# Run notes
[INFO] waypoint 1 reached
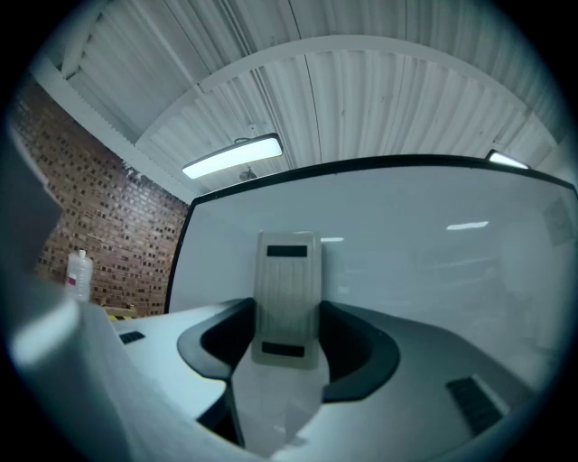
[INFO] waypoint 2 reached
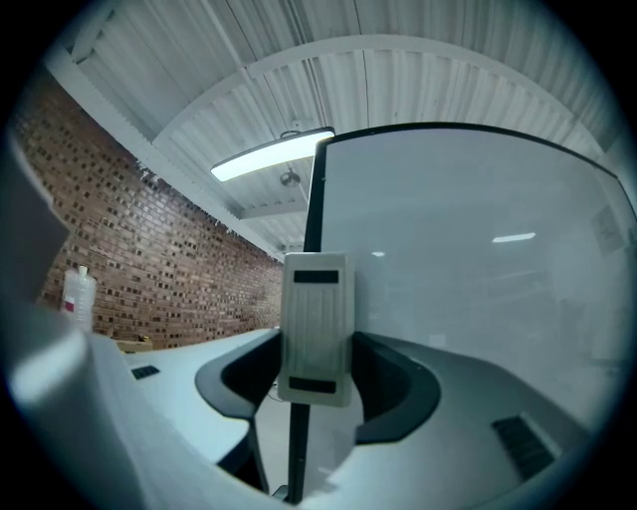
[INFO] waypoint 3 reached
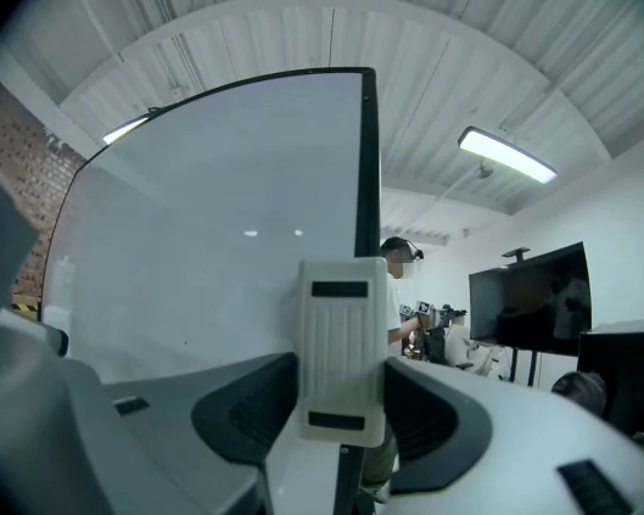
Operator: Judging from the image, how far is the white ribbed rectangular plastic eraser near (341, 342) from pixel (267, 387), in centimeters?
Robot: 4.5
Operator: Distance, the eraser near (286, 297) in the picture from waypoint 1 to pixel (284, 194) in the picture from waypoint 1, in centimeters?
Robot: 11.6
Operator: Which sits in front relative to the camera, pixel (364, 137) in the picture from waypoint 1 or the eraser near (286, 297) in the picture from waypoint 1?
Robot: eraser near (286, 297) in the picture from waypoint 1
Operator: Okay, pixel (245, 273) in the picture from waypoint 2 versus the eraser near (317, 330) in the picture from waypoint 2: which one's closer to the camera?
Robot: eraser near (317, 330) in the picture from waypoint 2
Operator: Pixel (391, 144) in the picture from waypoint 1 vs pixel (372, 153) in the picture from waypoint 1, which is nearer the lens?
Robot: pixel (391, 144) in the picture from waypoint 1
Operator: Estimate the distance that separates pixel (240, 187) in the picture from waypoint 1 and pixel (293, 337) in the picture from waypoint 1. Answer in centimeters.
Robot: 19.3
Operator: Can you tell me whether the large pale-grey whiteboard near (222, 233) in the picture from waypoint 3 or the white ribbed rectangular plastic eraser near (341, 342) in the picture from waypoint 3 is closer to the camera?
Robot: white ribbed rectangular plastic eraser
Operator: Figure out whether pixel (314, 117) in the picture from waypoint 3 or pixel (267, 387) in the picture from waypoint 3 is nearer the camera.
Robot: pixel (267, 387) in the picture from waypoint 3
